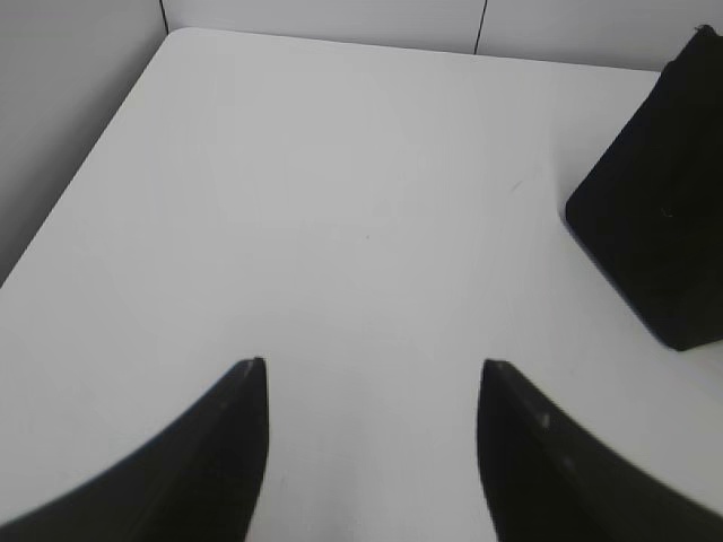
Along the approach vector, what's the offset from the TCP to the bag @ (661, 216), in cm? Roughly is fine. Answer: ~28 cm
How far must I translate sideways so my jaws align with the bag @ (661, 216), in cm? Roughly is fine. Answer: right: 21 cm
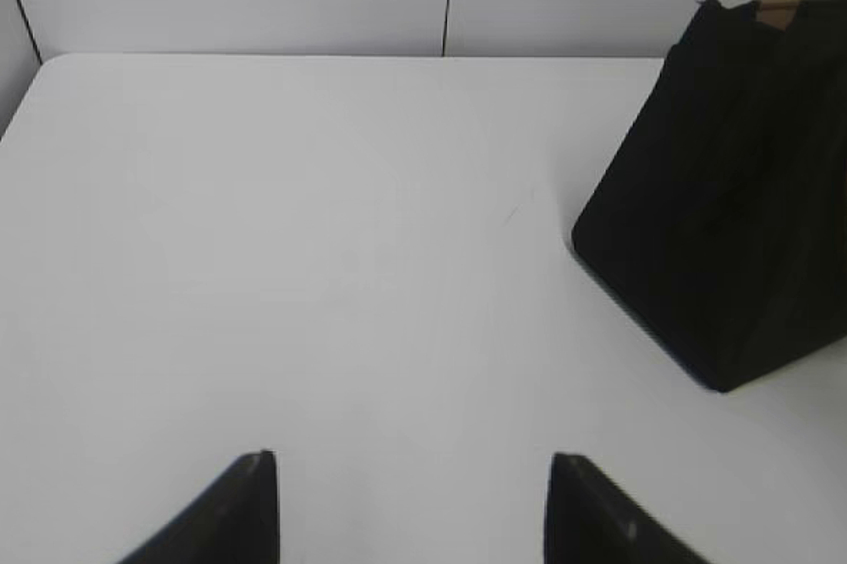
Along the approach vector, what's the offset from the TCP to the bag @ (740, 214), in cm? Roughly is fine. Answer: ~27 cm
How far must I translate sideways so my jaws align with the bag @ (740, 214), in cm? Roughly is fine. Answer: right: 18 cm
